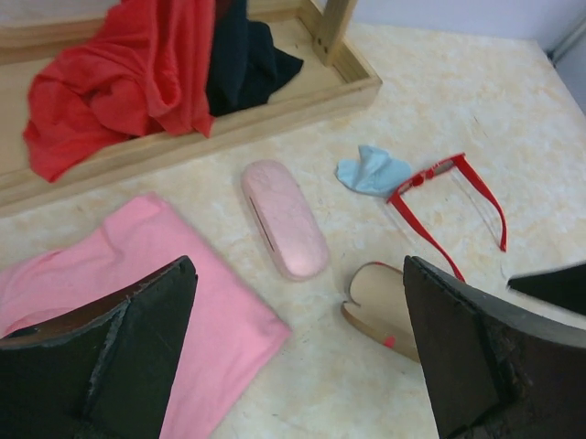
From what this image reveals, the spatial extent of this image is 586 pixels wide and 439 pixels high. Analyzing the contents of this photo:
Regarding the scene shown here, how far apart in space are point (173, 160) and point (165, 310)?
365 mm

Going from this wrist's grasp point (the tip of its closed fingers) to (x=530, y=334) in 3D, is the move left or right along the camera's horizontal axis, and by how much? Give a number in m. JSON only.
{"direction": "right", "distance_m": 0.045}

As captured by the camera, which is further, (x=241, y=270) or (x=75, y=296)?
(x=241, y=270)

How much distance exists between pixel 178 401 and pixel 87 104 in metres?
0.350

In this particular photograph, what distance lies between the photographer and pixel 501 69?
2.355ft

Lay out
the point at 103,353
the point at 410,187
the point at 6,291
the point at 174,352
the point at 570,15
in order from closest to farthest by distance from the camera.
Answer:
the point at 103,353 → the point at 174,352 → the point at 6,291 → the point at 410,187 → the point at 570,15

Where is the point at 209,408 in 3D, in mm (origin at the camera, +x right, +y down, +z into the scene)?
(-83, 176, 332)

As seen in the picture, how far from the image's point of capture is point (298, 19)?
2.072 feet

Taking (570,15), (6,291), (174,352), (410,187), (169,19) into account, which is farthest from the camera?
(570,15)

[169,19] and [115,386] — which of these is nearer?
[115,386]

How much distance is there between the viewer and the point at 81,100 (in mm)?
423

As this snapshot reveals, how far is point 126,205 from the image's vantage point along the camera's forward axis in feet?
1.283

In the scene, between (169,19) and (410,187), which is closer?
(169,19)

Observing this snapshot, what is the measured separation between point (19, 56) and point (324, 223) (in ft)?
1.491

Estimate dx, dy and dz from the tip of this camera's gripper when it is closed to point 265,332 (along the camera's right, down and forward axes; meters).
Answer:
(-0.035, 0.096, 0.218)

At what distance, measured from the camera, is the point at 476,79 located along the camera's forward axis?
2.247ft

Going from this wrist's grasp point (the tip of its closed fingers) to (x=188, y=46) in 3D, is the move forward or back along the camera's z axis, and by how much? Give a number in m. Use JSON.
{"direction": "forward", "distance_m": 0.131}

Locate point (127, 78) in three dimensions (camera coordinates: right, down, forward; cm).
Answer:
(-19.5, -16.3, 40.6)

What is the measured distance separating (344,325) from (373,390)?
0.075 metres

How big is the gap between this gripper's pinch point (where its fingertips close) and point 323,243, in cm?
27.8

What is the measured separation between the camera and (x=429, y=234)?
496 mm

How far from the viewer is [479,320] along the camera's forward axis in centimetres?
8.6

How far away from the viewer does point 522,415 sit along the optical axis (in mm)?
71

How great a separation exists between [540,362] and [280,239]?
346 millimetres

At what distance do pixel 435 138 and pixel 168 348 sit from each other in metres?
0.566

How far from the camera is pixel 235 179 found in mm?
467

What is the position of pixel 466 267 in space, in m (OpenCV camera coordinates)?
(0.230, 0.064, 0.484)
